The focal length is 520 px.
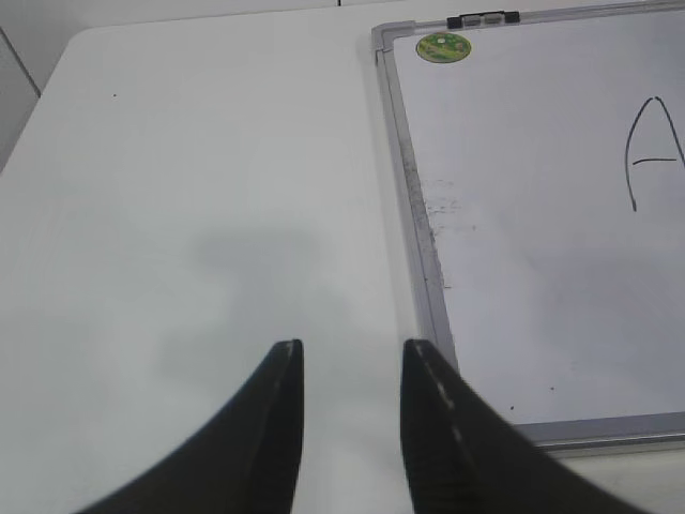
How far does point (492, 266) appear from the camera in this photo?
14.52 inches

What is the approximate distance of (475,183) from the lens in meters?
0.418

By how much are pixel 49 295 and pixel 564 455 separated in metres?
0.358

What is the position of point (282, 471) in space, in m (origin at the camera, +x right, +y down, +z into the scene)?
(-0.010, 0.039, 0.090)

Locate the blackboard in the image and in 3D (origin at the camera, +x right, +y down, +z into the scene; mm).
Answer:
(535, 214), at (144, -18, 394)

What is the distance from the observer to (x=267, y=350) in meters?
0.347

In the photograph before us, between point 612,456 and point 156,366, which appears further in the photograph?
point 156,366

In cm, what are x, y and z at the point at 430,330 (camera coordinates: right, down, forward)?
(5.7, 5.9, 34.2)

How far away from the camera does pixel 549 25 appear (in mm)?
545

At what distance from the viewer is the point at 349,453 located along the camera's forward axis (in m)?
0.303

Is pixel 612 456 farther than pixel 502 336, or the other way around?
pixel 502 336

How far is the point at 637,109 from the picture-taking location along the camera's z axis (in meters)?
0.457

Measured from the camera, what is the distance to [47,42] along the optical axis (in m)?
0.629

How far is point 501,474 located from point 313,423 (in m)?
0.261

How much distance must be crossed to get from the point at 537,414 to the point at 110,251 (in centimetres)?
32.3

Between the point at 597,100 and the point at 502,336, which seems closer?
the point at 502,336

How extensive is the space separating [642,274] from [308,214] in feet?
0.789

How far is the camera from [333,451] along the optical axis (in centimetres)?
30.4
